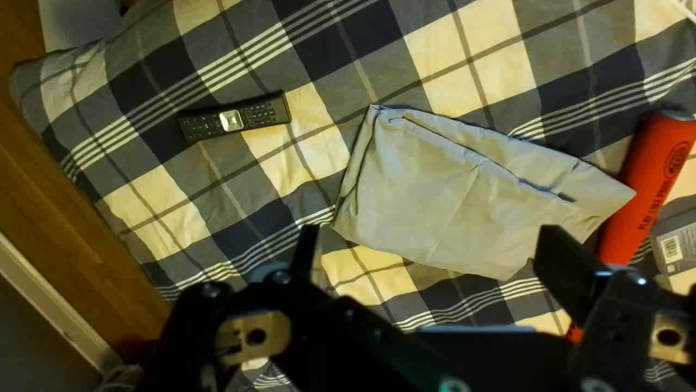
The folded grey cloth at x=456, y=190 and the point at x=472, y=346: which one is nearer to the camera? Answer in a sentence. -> Of the folded grey cloth at x=456, y=190 and the point at x=472, y=346, the lower depth value goes to the point at x=472, y=346.
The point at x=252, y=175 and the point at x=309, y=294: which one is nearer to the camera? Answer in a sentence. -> Of the point at x=252, y=175 and the point at x=309, y=294, the lower depth value goes to the point at x=309, y=294.
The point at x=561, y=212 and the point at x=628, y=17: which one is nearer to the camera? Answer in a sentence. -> Of the point at x=561, y=212 and the point at x=628, y=17, the lower depth value goes to the point at x=628, y=17.
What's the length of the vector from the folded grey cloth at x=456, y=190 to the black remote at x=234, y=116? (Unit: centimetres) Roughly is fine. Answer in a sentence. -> Measured in 3D, the distance from the folded grey cloth at x=456, y=190 to the black remote at x=234, y=116 is 39cm.
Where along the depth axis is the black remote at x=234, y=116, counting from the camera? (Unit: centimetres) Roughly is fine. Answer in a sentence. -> From where the picture was taken, the black remote at x=234, y=116 is about 66cm away.
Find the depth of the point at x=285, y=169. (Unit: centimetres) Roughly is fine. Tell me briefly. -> Measured from the camera, the point at x=285, y=169 is 70cm away.
